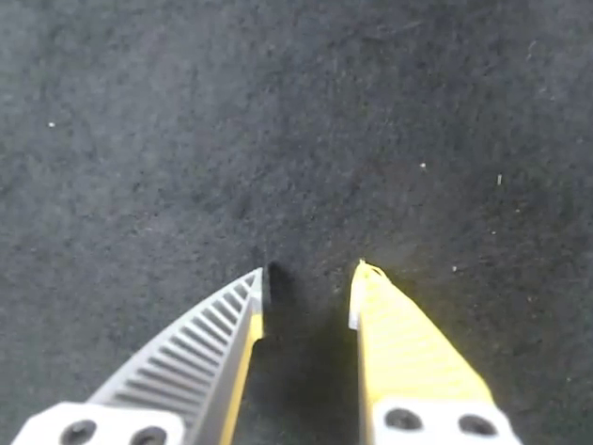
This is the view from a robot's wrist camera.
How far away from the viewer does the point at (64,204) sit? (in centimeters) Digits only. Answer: 15.4
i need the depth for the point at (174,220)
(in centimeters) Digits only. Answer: 15.4
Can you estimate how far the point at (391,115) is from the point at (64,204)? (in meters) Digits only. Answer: 0.120
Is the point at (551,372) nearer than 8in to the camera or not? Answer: Yes
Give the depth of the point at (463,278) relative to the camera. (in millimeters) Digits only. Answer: 156
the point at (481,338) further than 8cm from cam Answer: Yes
